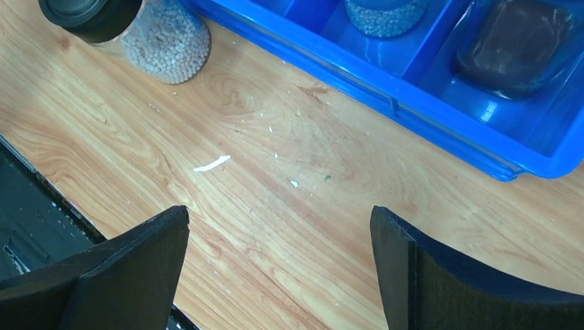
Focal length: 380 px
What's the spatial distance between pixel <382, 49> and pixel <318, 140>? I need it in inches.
3.2 in.
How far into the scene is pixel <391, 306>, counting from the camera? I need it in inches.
4.7 in.
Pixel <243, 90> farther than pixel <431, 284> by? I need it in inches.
8.9 in.
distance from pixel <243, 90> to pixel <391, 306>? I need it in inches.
9.0 in.
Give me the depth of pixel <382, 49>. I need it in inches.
10.9 in.
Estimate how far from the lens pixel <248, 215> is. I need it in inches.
11.7 in.
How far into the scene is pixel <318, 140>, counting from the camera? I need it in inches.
11.3 in.
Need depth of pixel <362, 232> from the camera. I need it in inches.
10.6 in.
